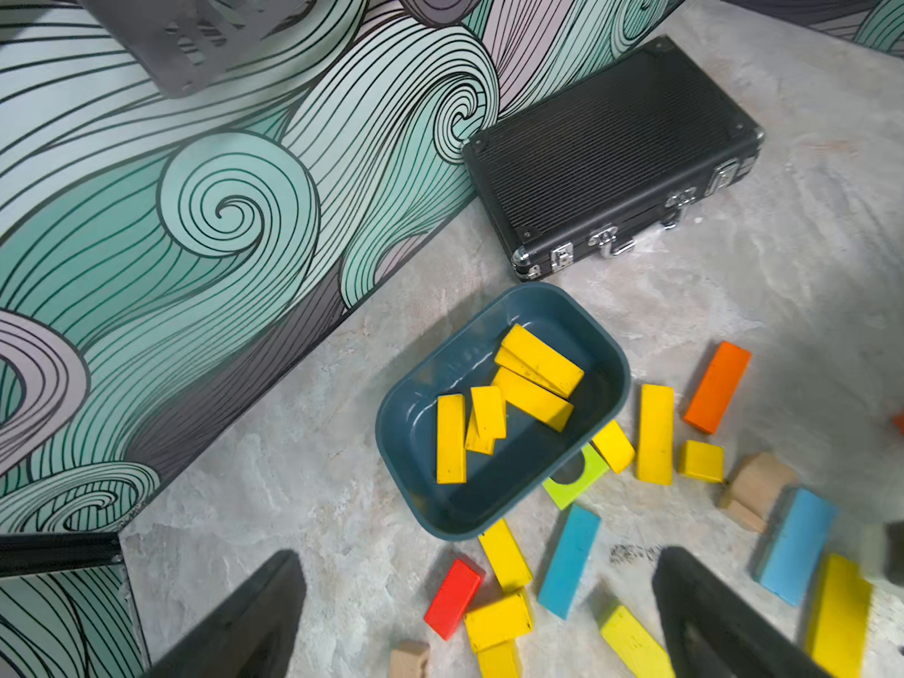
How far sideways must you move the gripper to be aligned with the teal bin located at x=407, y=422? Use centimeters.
8.1 to the left

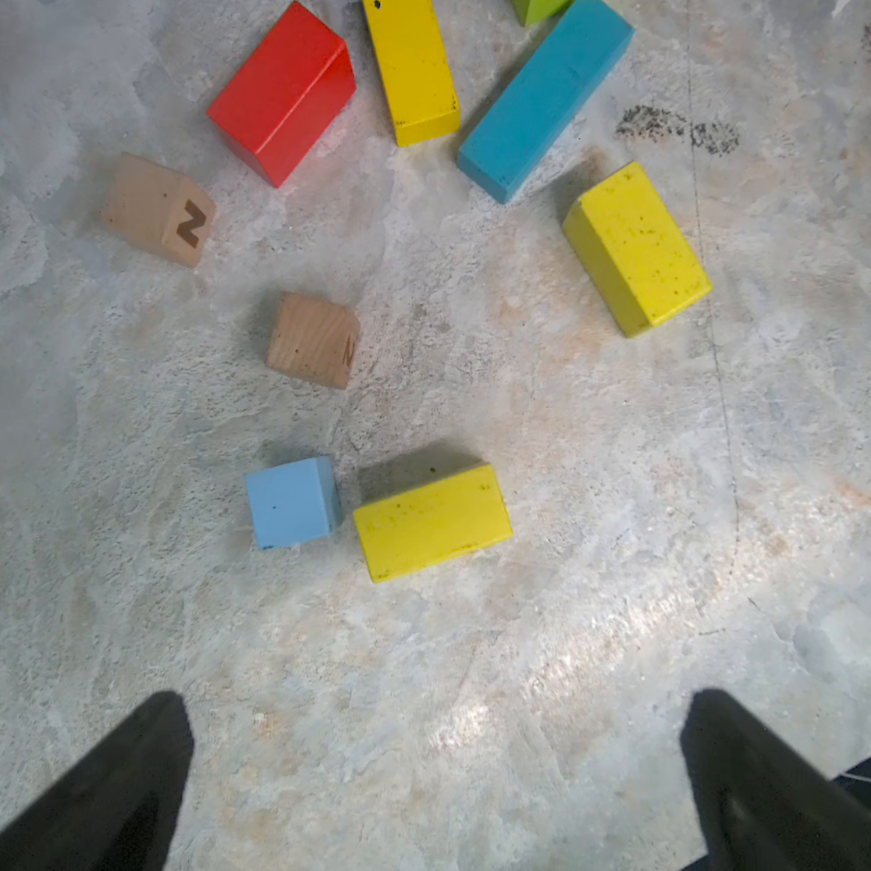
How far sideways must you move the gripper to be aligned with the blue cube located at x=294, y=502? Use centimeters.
5.5 to the left

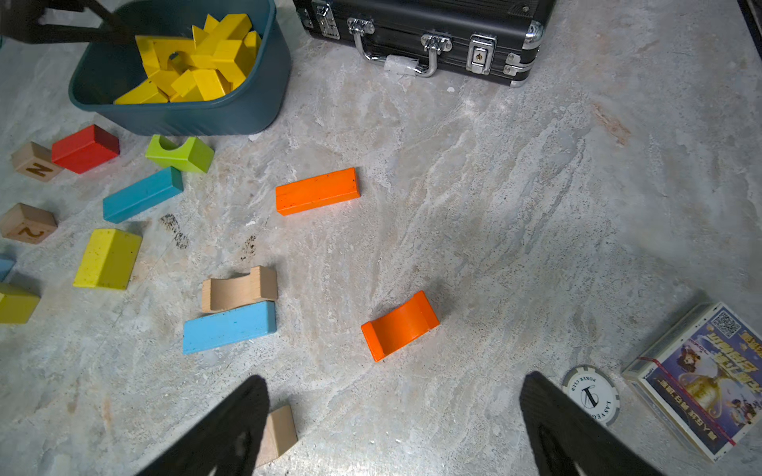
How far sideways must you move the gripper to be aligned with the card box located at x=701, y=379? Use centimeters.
23.4 to the right

